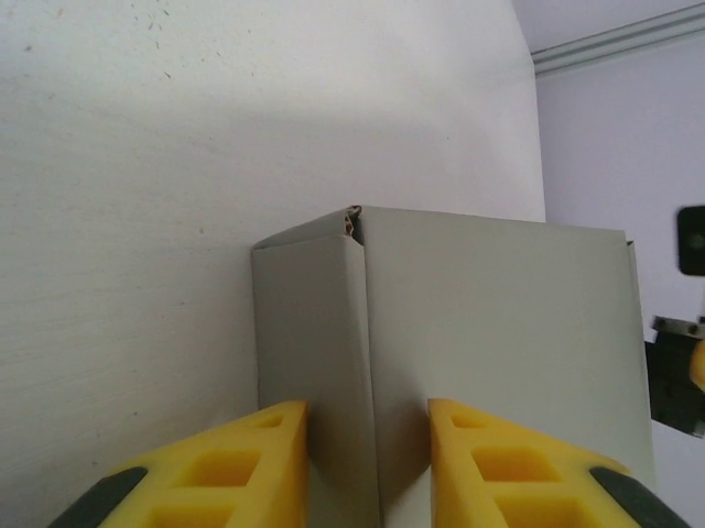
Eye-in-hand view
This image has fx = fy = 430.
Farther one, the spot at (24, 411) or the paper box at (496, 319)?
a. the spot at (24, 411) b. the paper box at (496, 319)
b
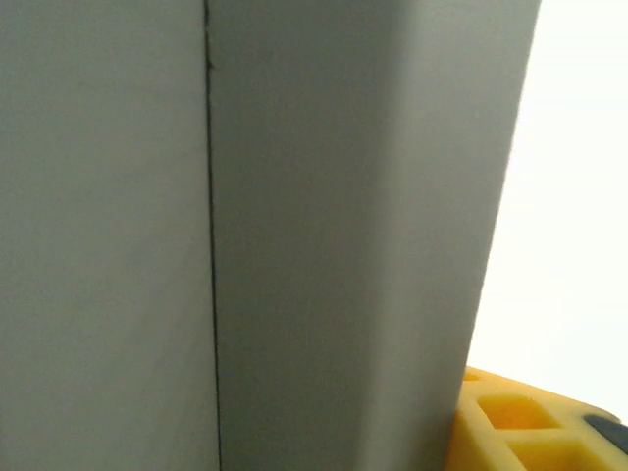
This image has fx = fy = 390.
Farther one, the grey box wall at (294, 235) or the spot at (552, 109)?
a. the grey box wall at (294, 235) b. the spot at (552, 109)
b
